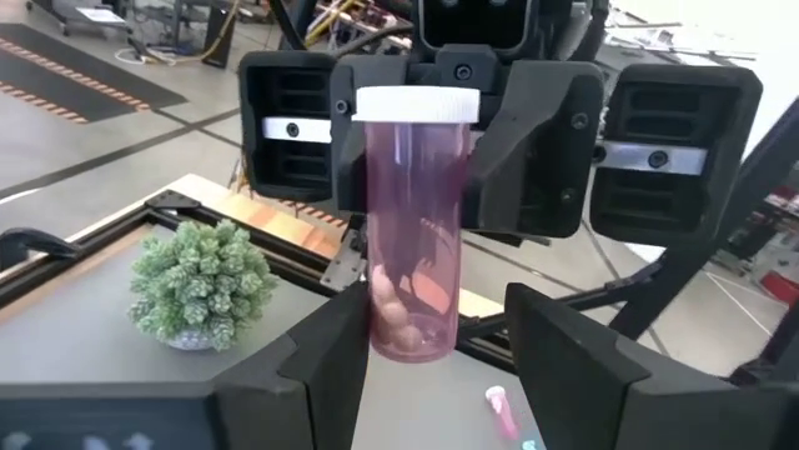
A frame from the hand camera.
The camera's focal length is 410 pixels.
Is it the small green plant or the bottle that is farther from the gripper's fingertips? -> the small green plant
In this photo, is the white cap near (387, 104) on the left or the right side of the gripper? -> left
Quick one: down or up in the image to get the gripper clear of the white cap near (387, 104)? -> down
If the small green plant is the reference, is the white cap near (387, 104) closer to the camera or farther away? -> closer
